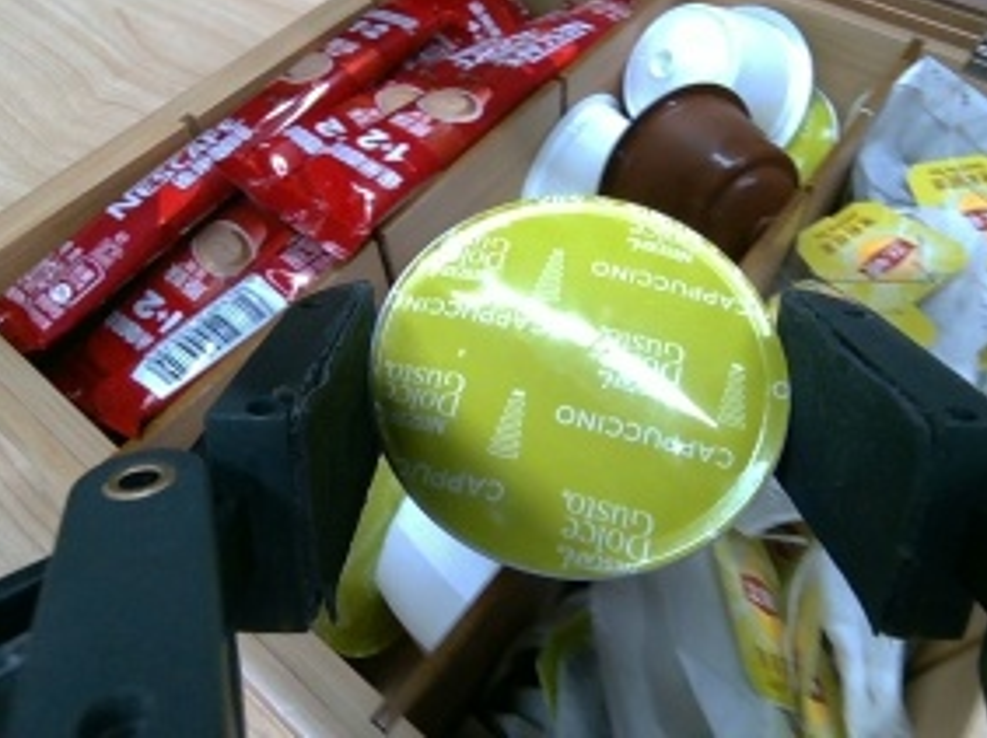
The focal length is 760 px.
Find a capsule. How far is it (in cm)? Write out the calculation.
Location: (579, 382)
Edge pixels: (372, 388), (785, 388)
Size in the image = 785 - 372 = 413 px
Actual size ~ 4.7 cm
Depth = focal length * actual size / size in the image = 760 * 4.7 / 413 = 8.6 cm
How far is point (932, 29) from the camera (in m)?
0.201
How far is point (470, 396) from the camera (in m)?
0.084
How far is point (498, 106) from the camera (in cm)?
19.1
